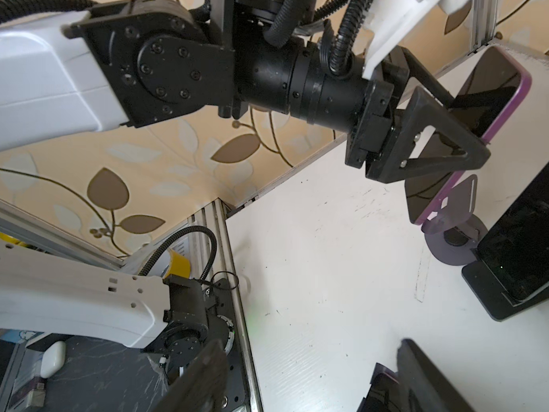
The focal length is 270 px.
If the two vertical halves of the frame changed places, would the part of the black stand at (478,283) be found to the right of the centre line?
no
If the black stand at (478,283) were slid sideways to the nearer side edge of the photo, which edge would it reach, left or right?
right
